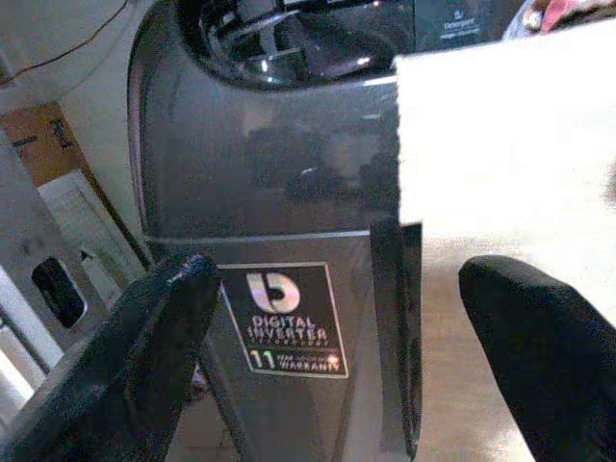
Q: hey which is further back, the surface at (407, 421) or the surface at (252, 422)
A: the surface at (252, 422) B: the surface at (407, 421)
A: A
Q: Checking: how far is the surface at (495, 293) from my camera right now?
A: 9 centimeters B: 19 centimeters
A: A
Q: Is the surface at (485, 60) more in the foreground than the surface at (504, 353)?
A: Yes B: No
A: B
Q: Compute the depth of the surface at (434, 64) in camera coordinates.
A: 11 centimeters B: 18 centimeters
A: A
Q: Tell me the distance from the viewpoint to the surface at (340, 214).
A: 5 centimeters B: 15 centimeters C: 9 centimeters D: 25 centimeters
A: B
Q: How distant is the surface at (340, 214) from the surface at (434, 64)?
A: 3 centimeters B: 6 centimeters C: 2 centimeters
A: B
